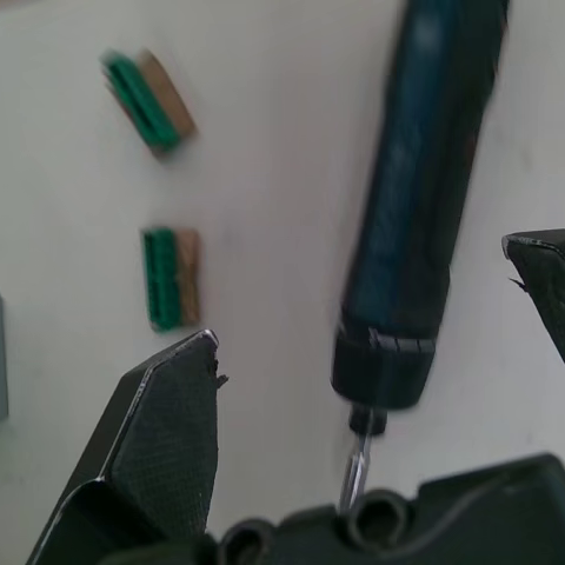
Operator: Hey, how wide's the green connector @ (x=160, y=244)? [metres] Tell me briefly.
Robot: The width across the green connector @ (x=160, y=244) works out to 0.012 m.
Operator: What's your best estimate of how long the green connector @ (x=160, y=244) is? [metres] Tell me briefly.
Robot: Along its longest axis, the green connector @ (x=160, y=244) measures 0.042 m.
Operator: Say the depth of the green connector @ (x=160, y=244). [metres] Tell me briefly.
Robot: The range from the camera to the green connector @ (x=160, y=244) is 0.191 m.
